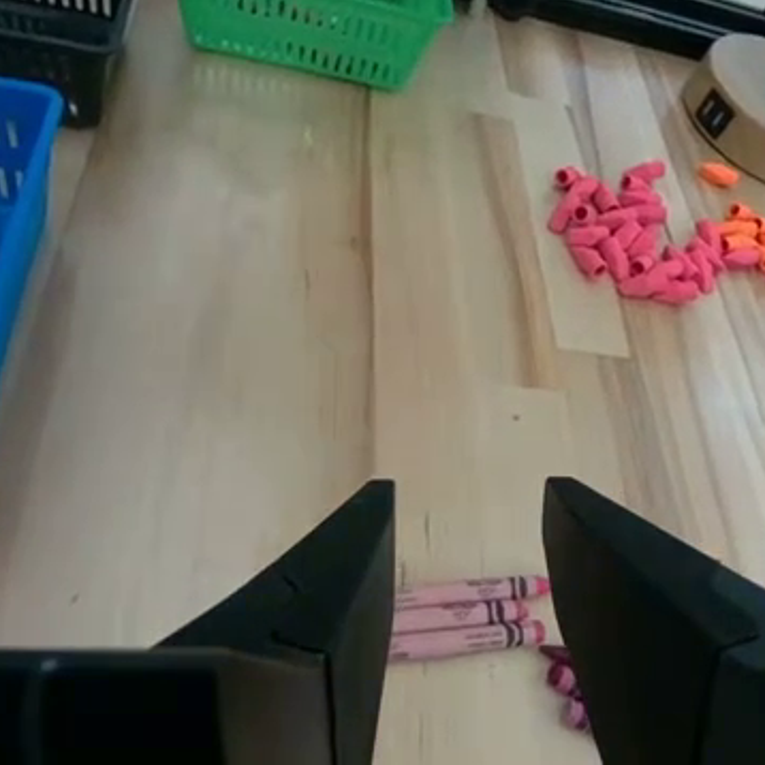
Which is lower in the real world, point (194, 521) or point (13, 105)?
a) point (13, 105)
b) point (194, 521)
b)

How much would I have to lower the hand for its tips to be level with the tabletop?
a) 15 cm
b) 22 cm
a)

